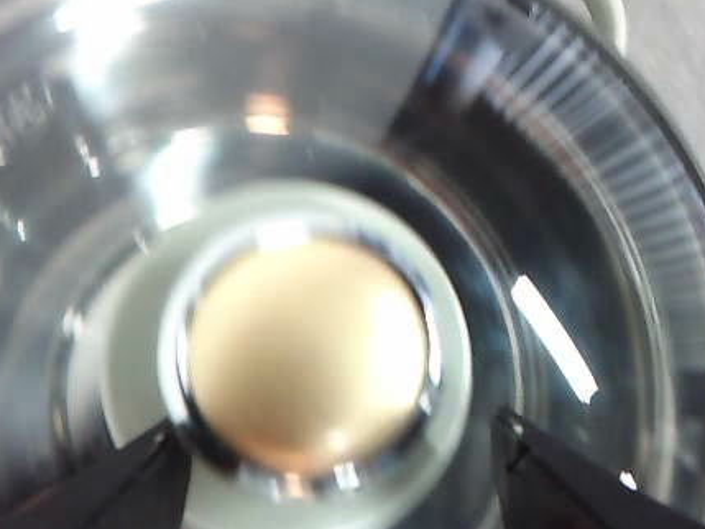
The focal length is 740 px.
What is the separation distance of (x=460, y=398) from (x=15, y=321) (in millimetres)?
153

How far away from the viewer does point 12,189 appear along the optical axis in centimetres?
20.8

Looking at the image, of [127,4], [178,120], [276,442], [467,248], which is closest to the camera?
[276,442]

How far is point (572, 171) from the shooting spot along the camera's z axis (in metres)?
0.216

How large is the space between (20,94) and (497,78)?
128mm

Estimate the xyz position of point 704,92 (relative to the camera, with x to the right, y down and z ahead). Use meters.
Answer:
(0.169, -0.082, 0.365)

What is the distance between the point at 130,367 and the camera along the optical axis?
0.429 ft

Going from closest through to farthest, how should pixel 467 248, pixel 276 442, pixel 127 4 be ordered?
pixel 276 442 → pixel 127 4 → pixel 467 248

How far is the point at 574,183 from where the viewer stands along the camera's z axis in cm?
21.7

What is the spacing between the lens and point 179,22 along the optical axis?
0.208m

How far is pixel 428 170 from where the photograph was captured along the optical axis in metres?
0.256

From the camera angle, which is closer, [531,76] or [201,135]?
[531,76]

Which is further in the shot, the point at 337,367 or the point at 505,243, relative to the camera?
the point at 505,243

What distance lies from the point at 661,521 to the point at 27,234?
0.200 metres

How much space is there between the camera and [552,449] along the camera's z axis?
94mm

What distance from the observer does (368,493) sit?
13.1cm

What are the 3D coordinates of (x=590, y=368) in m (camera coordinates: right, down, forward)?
(0.072, 0.032, 0.227)

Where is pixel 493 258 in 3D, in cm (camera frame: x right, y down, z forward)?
(4.9, -0.2, 26.0)

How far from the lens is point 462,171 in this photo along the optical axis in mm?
246

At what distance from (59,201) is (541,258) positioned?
0.151 m

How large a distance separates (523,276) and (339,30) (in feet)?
0.327

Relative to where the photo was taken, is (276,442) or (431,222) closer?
(276,442)
